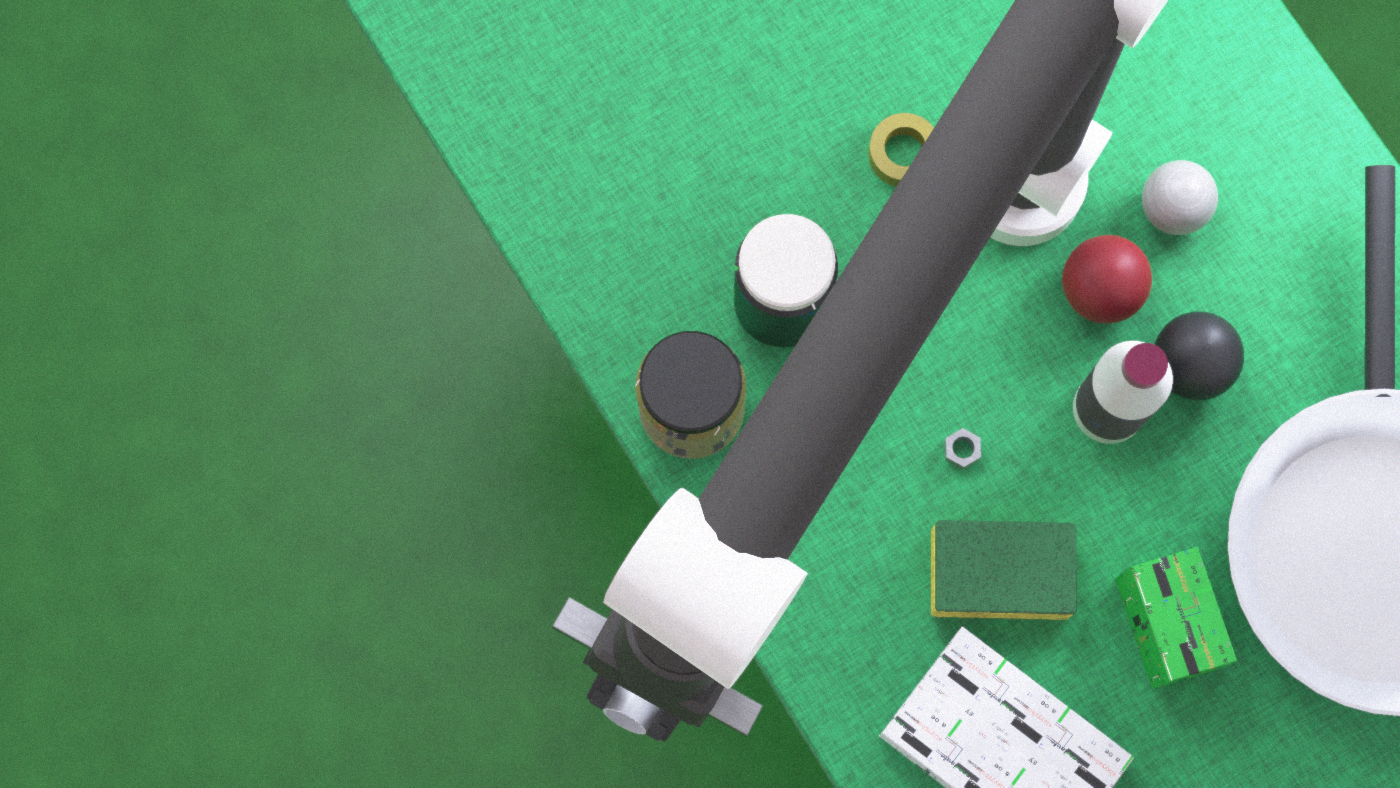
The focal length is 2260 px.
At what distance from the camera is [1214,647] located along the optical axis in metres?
1.611

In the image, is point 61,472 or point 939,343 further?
point 61,472

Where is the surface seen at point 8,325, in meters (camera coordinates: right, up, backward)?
(-0.802, 0.079, -2.626)

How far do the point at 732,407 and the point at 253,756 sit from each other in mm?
1115

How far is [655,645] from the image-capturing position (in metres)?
1.205

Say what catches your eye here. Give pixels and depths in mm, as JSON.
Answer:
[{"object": "jar", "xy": [782, 278], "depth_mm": 1614}, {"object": "ball", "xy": [1201, 354], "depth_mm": 1657}]

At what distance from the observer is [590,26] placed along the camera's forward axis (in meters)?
1.782

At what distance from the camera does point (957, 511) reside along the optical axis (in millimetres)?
1700

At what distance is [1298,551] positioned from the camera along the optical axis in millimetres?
1688

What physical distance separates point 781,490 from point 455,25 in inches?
29.72

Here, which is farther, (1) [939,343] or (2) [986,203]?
(1) [939,343]

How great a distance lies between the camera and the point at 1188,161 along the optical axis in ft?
5.621

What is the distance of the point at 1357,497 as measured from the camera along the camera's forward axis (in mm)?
1696

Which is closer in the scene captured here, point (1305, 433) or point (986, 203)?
point (986, 203)

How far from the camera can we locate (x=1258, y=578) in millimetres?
1684

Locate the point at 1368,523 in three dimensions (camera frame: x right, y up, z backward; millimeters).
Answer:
(500, -97, -1692)

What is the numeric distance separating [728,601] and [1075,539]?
58.1cm

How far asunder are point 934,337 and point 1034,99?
0.566 meters
